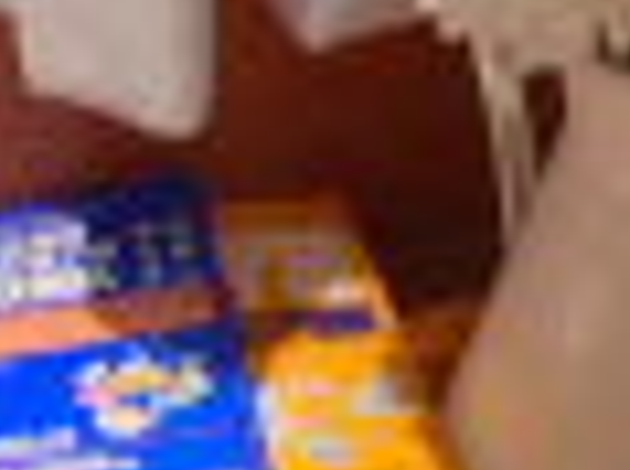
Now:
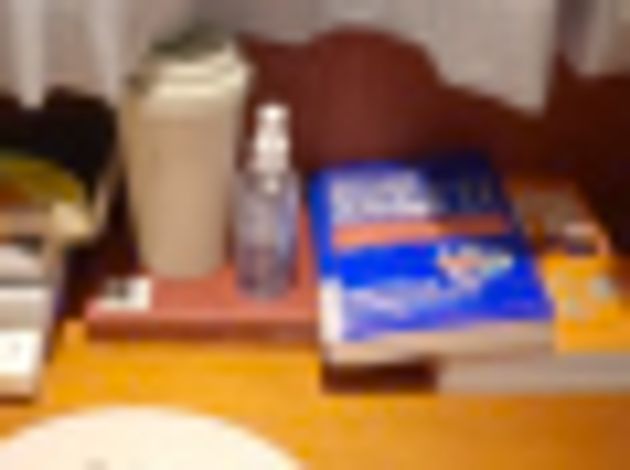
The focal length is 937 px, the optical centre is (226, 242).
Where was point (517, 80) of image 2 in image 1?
[137, 70]
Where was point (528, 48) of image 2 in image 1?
[147, 6]
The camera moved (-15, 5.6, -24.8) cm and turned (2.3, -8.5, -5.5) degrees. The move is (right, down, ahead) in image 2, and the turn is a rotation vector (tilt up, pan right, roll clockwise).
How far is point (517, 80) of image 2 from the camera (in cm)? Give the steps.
In image 1: (137, 70)
Lens distortion: too large to triangulate
Estimated depth ≈ 52.4 cm
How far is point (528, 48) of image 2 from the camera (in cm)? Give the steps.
In image 1: (147, 6)
Lens distortion: too large to triangulate
Estimated depth ≈ 51.0 cm
